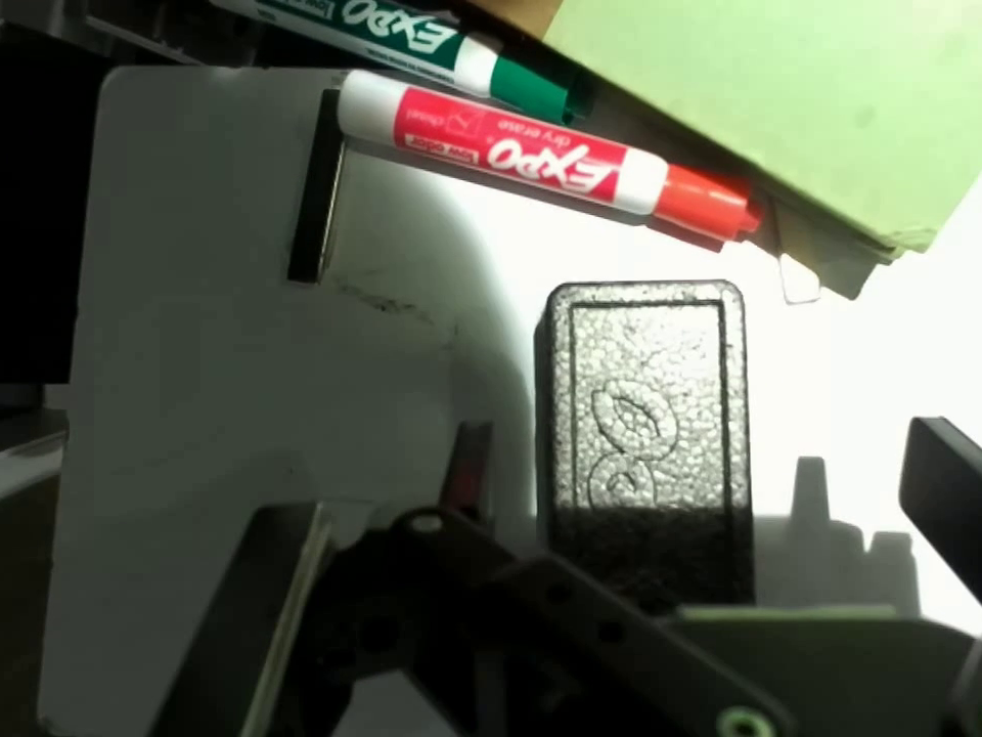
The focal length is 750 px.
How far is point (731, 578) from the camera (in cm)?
19.8
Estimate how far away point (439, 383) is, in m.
0.224
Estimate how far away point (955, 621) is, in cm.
20.7
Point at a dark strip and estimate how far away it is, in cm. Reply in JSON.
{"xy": [318, 194], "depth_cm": 22.2}
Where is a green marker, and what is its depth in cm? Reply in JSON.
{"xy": [405, 45], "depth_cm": 20.4}
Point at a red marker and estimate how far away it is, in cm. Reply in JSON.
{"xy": [528, 147], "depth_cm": 20.3}
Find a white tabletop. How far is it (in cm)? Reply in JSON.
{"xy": [189, 359], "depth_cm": 23.1}
